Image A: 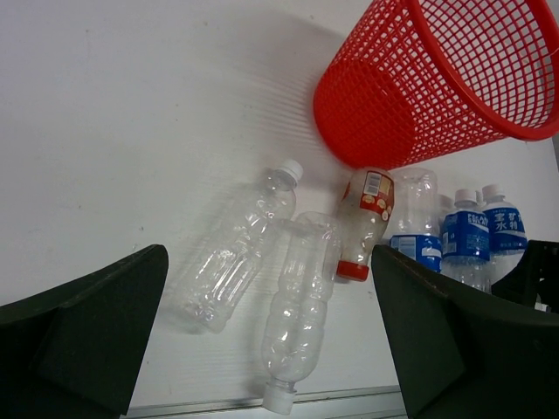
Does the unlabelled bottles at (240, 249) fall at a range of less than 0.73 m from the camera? yes
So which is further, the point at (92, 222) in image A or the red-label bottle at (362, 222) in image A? the red-label bottle at (362, 222) in image A
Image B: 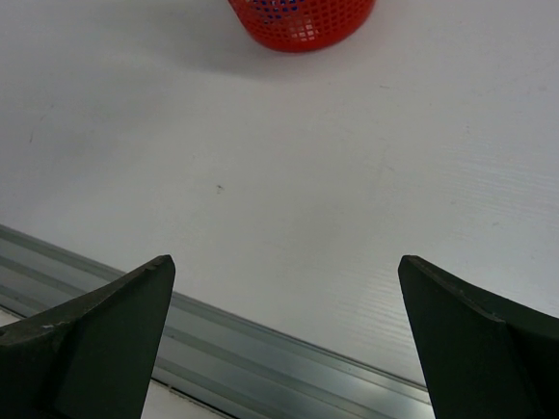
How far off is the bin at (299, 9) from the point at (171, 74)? ~0.189 m
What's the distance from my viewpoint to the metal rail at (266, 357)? ~0.337 m
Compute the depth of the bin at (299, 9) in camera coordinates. ~0.386 m
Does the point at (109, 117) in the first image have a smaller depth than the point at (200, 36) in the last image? yes
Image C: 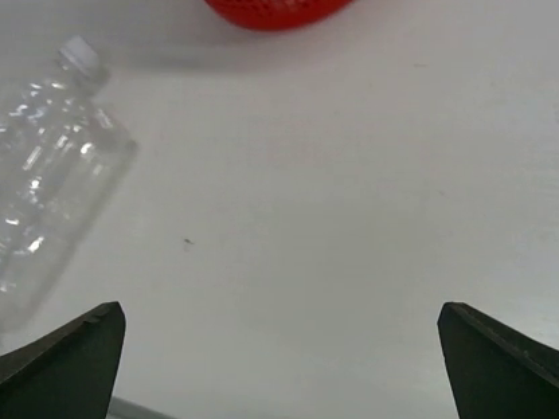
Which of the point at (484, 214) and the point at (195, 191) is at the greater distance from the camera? the point at (195, 191)
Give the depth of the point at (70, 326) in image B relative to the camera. ~0.084 m
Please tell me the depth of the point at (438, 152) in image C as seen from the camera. ~0.342 m
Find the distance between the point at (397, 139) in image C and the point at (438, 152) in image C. ~0.030 m
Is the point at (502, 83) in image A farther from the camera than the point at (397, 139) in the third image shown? yes
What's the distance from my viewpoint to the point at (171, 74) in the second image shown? ~0.482 m
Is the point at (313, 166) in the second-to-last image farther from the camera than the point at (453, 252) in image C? yes
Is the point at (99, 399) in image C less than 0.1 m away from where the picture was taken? no
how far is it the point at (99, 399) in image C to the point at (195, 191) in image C ~0.272 m
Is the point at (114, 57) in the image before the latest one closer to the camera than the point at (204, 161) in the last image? no
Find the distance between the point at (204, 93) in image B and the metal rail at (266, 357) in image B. ~0.306 m
